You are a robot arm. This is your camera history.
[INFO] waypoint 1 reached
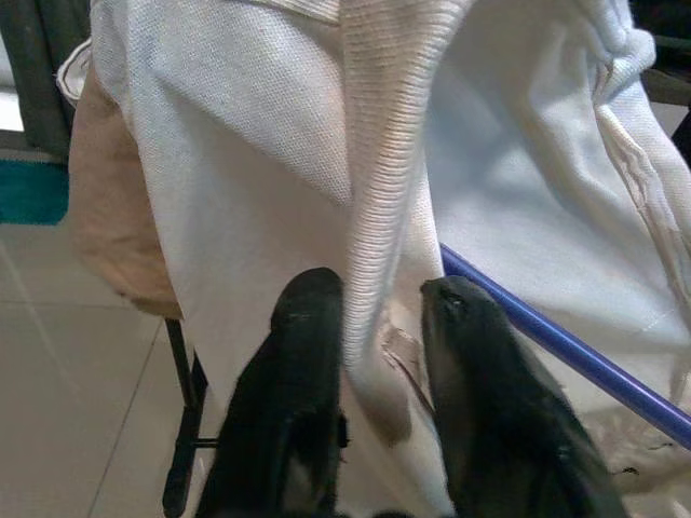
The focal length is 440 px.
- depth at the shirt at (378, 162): 3 inches
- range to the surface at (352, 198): 4 inches
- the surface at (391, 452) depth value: 4 inches
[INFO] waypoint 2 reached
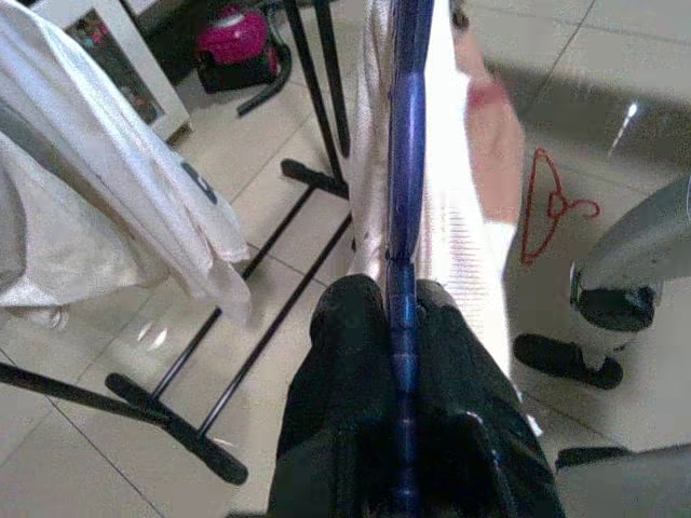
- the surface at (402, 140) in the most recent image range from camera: 3 inches
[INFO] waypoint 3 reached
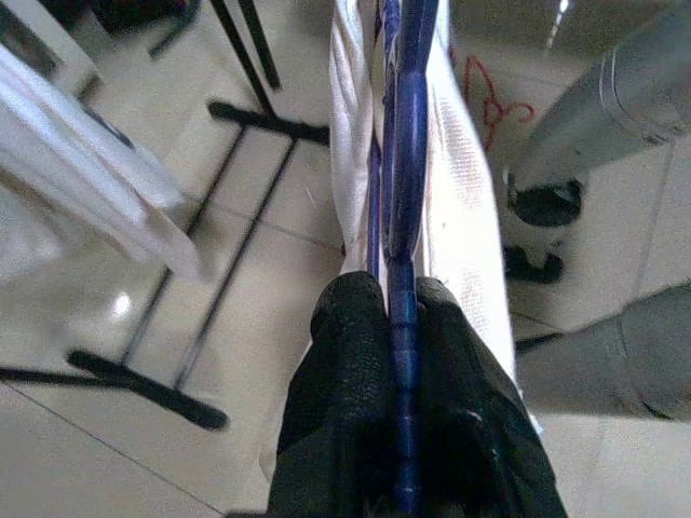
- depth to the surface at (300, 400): 3 inches
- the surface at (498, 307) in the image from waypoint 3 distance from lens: 5 inches
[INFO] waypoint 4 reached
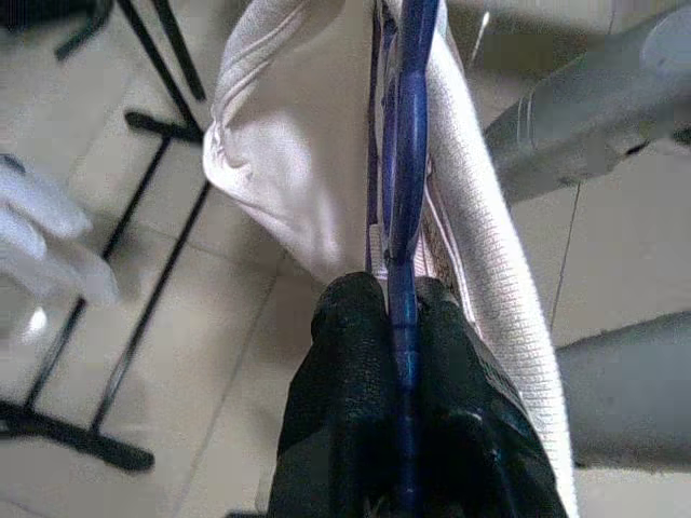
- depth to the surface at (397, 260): 3 inches
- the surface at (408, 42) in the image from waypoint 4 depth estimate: 3 inches
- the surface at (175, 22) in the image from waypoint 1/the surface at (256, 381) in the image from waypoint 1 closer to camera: the surface at (256, 381) in the image from waypoint 1
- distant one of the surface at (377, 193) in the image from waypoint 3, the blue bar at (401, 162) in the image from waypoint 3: the surface at (377, 193) in the image from waypoint 3
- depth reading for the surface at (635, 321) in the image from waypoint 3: 12 inches
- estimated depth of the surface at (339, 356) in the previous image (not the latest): 3 inches
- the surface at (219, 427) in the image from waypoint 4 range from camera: 32 inches
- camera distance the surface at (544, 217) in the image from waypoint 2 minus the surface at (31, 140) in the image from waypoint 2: 24 inches
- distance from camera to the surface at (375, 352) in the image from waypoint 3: 3 inches
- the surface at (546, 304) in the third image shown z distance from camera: 33 inches
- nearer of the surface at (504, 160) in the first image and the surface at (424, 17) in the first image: the surface at (424, 17) in the first image
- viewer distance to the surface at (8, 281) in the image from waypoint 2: 17 inches
